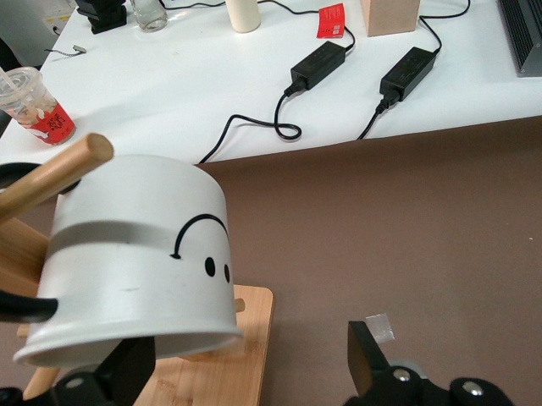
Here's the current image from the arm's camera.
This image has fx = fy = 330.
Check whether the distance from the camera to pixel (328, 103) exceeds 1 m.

No.

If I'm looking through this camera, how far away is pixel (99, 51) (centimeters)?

79 cm.

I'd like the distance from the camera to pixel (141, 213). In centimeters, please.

14 cm.

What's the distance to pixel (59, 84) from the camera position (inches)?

29 in.

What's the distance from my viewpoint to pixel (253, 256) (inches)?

17 in.

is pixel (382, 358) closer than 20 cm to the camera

Yes.

